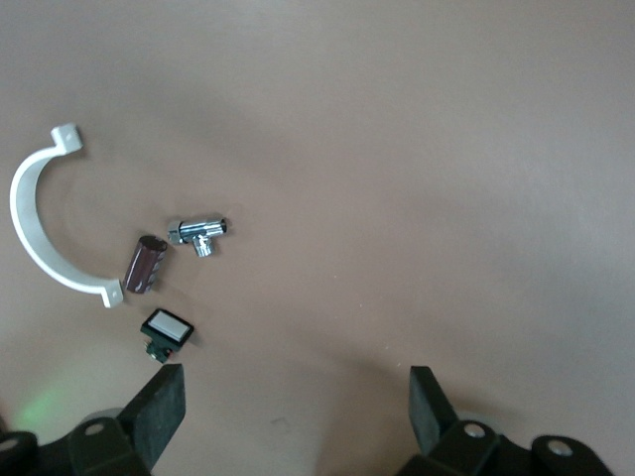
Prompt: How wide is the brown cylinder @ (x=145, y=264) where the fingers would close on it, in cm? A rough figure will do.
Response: 3

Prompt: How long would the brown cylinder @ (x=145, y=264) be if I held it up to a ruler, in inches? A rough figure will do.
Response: 3

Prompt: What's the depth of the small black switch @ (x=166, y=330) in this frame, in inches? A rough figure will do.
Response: 17

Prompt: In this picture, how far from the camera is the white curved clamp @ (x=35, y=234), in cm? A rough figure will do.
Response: 43

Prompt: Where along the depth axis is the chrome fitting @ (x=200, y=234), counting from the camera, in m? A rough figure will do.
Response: 0.39

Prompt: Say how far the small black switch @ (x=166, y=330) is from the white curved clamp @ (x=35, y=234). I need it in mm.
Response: 183

